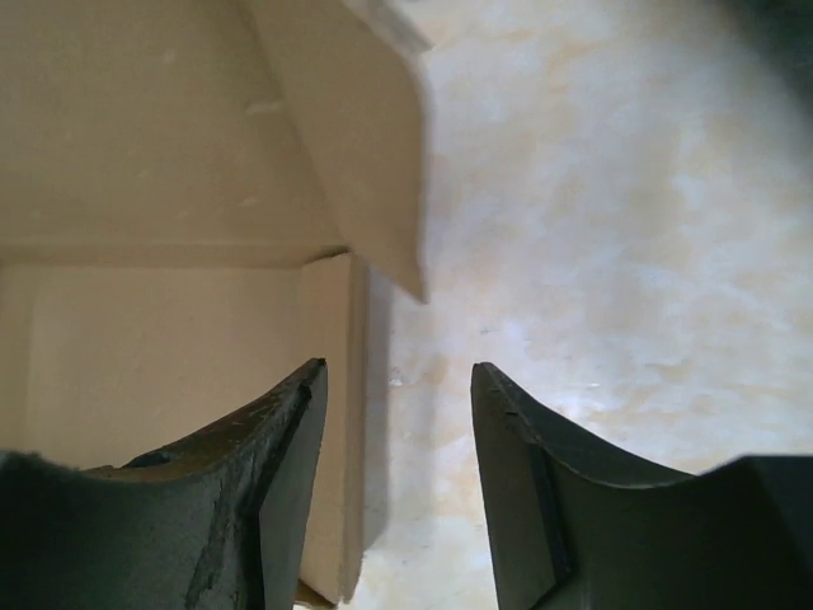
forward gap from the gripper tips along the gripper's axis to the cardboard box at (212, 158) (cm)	9.0
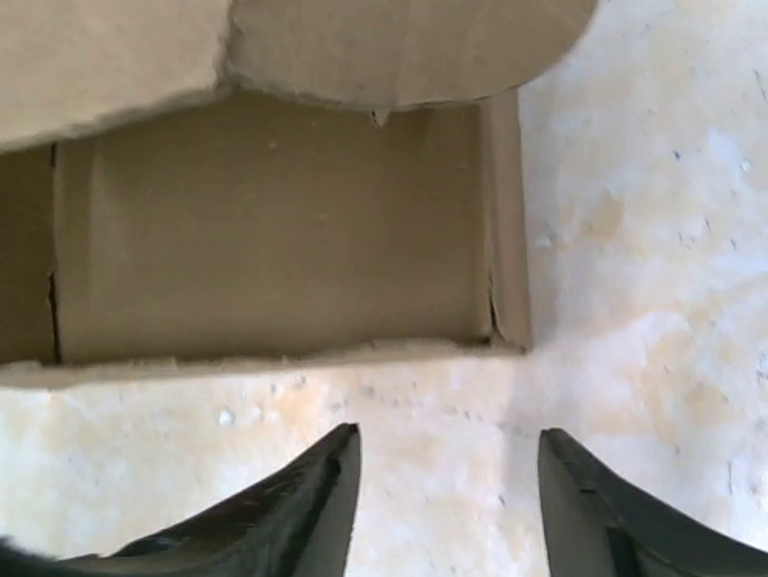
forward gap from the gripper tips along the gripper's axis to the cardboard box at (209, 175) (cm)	17.4
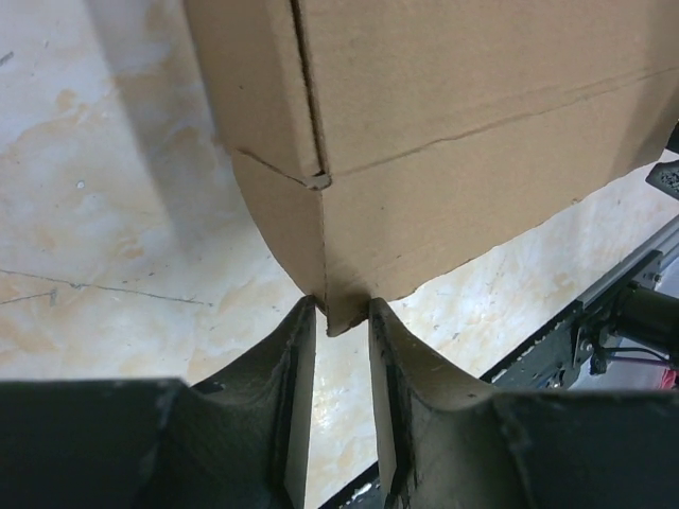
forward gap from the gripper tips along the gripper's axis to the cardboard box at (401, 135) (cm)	1.9
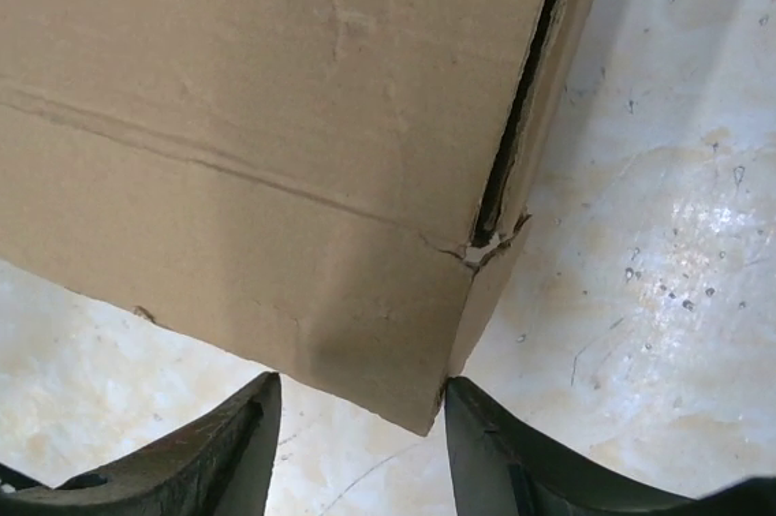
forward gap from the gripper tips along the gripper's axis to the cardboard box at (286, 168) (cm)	3.1
